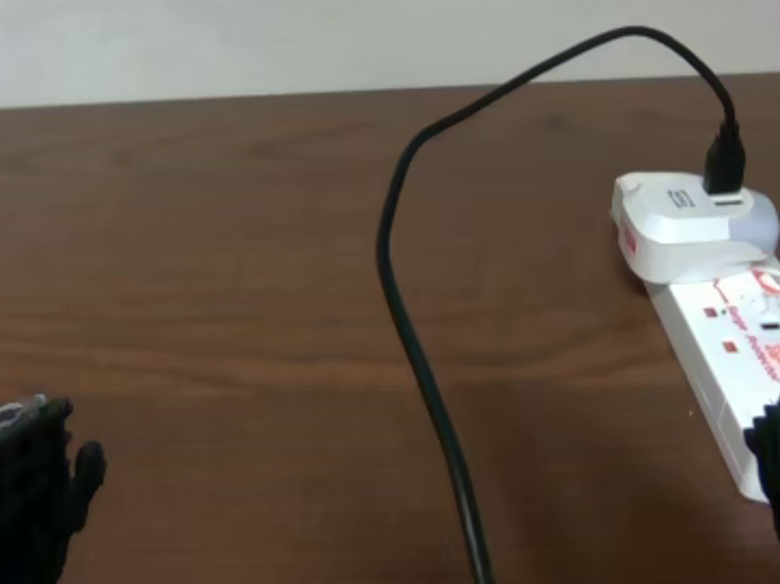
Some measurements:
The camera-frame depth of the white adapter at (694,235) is 13 in.
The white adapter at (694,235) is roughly 3 in across.
